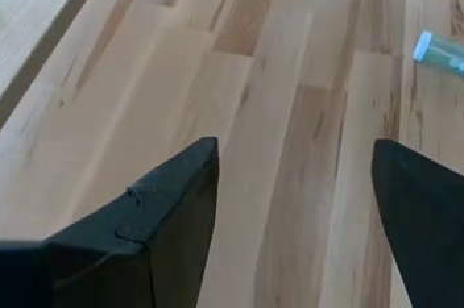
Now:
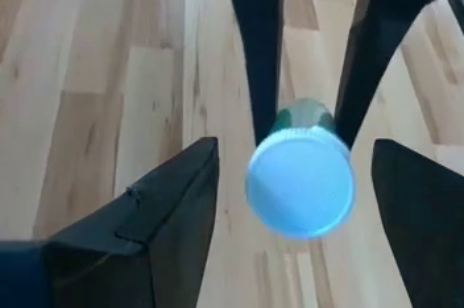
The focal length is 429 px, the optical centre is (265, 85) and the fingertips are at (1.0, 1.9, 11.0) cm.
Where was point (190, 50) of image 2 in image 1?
[408, 57]
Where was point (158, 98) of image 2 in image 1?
[378, 96]
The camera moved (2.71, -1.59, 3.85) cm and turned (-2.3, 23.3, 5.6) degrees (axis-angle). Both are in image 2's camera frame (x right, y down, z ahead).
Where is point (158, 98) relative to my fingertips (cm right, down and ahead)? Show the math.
Same point in image 1: (378, 96)
Lens distortion: small
With the camera's turn undone = (378, 96) rotated by (2.3, -23.3, -5.6) degrees = (200, 76)
Shift in x = 200 - 158 = 42 px
Pixels from centre = 200 - 265 = -65 px
Depth = (focal length * move right - pixels from centre * move ahead) / shift = (429 * 2.71 - (-65) * 3.85) / 42 = (1162.59 - (-250.25)) / 42 = 1412.84 / 42 = 33.6 cm
Right of the camera = (x - centre x) * depth / focal length = (158 - 265) * 33.6 / 429 = -8.4 cm
Down from the camera = (y - centre y) * depth / focal length = (98 - 85) * 33.6 / 429 = 1.0 cm
Offset = (right, down, depth) - fingertips = (-8.4, 1.0, 33.6) - (1.0, 1.9, 11.0) = (-9.4, -0.9, 22.6) cm
Between the fingers? no
